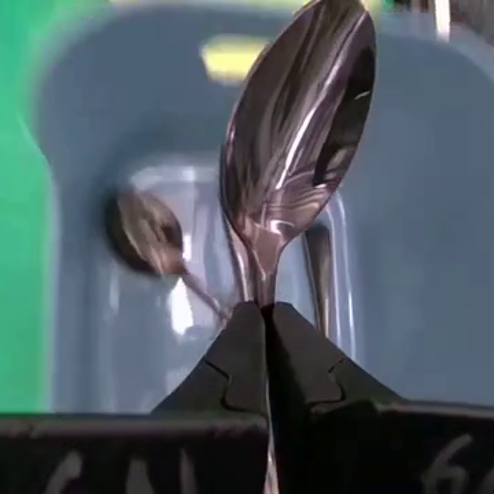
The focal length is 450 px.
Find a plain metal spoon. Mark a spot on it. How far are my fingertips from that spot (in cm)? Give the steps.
Where the fingertips would meet: pixel (252, 326), depth: about 10.9 cm
Plain metal spoon: pixel (301, 124), depth: about 10.2 cm
Forward = object depth - fingertip depth = 10.2 - 10.9 = -0.7 cm
Right of the fingertips: about 1.1 cm
Down from the fingertips: about -4.7 cm
Total distance = sqrt(forward^2 + right^2 + down^2) = sqrt((-0.7)^2 + 1.1^2 + (-4.7)^2) = 4.9 cm
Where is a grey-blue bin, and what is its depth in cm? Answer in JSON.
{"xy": [452, 275], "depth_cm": 20.6}
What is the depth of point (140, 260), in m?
0.25
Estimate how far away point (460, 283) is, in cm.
20.2
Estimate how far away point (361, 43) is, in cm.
10.1
